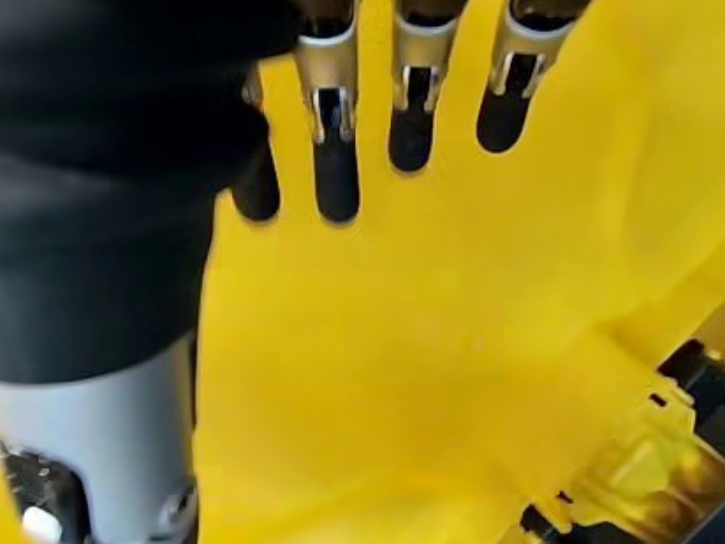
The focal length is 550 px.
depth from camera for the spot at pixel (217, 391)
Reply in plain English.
Looking through the camera, the spot at pixel (217, 391) is about 19.7 centimeters away.
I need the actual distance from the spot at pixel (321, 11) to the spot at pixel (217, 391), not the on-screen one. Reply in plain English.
The segment joining the spot at pixel (321, 11) and the spot at pixel (217, 391) has a length of 14.0 centimeters.
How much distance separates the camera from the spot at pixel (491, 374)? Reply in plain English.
The spot at pixel (491, 374) lies at roughly 26.4 centimeters from the camera.
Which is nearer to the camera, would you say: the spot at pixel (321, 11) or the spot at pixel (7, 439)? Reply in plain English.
The spot at pixel (321, 11) and the spot at pixel (7, 439) differ in depth, and the closer of them is the spot at pixel (7, 439).
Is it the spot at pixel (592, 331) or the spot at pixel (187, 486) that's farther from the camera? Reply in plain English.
Looking at the spot at pixel (592, 331) and the spot at pixel (187, 486), the one further back is the spot at pixel (592, 331).
